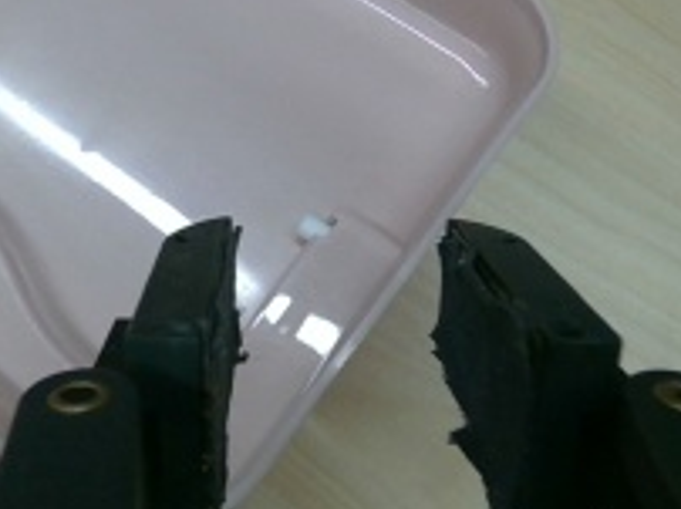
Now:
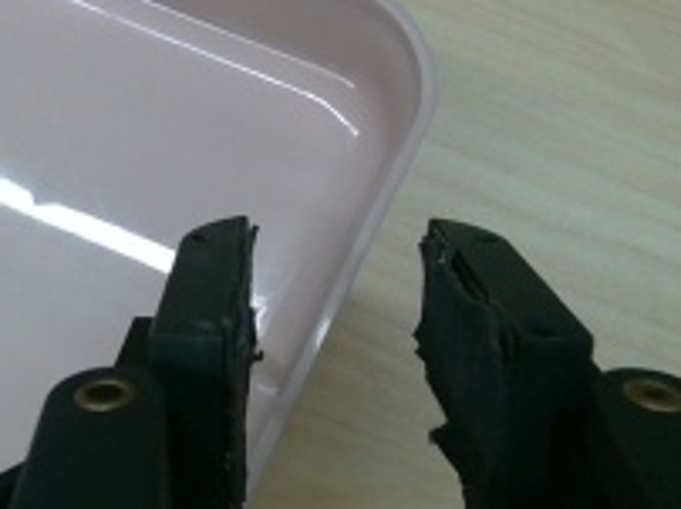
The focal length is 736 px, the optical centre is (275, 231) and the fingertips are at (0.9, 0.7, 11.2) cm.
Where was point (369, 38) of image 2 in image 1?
[507, 18]
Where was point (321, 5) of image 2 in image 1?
out of view
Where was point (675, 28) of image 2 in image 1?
out of view
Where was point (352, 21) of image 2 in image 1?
[496, 2]
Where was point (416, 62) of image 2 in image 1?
[546, 40]
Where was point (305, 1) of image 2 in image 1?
out of view
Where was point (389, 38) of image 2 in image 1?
[525, 19]
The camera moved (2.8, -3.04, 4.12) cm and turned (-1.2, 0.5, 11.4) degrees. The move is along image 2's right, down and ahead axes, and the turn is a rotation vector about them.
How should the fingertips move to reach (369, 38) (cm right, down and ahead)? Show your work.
Match in image 1: (507, 18)
Lens distortion: small
Corrected for the turn = (507, 18) rotated by (1.2, -0.5, -11.4) degrees = (453, -40)
Disparity in x = 453 − 369 = 84 px
Pixels from centre = 453 − 275 = 178 px
Depth = (focal length × move right − pixels from centre × move ahead) / disparity = (736 × 2.8 − 178 × 4.12) / 84 = (2060.8 − 733.36) / 84 = 1327.44 / 84 = 15.8 cm
Right of the camera = (x − centre x) × depth / focal length = (369 − 275) × 15.8 / 736 = 2.0 cm
Down from the camera = (y − centre y) × depth / focal length = (38 − 231) × 15.8 / 736 = -4.1 cm
From the fingertips = (right, down, depth) − fingertips = (2.0, -4.1, 15.8) − (0.9, 0.7, 11.2) = (1.1, -4.8, 4.6) cm
Between the fingers? no
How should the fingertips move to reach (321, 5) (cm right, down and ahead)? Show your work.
Match in image 1: out of view, so can't triangulate
Estimated depth ≈ 14.9 cm
Right of the camera = (x − centre x) × depth / focal length = (321 − 275) × 14.9 / 736 = 0.9 cm
Down from the camera = (y − centre y) × depth / focal length = (5 − 231) × 14.9 / 736 = -4.6 cm
From the fingertips = (right, down, depth) − fingertips = (0.9, -4.6, 14.9) − (0.9, 0.7, 11.2) = (0.0, -5.3, 3.7) cm
Between the fingers? no
